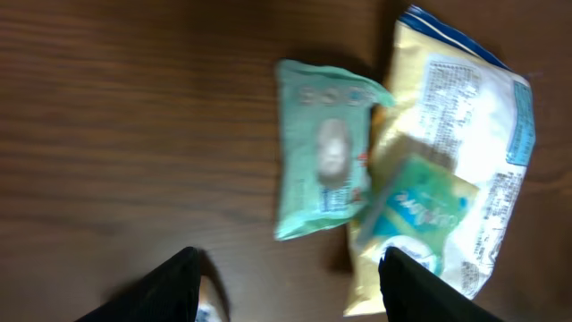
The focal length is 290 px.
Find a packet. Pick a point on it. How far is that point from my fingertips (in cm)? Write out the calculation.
Where the fingertips would meet: at (285, 264), depth ≈ 9.5 cm
Packet: at (328, 97), depth ≈ 18.3 cm
Ahead = object depth - fingertip depth = 18.3 - 9.5 = 8.8 cm
Right of the fingertips ≈ 2.6 cm
Down from the fingertips ≈ -7.5 cm
Total distance = √(ahead² + right² + down²) = √(8.8² + 2.6² + (-7.5)²) = 11.9 cm
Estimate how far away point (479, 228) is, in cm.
21.1
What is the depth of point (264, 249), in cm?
21.9
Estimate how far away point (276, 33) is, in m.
0.20
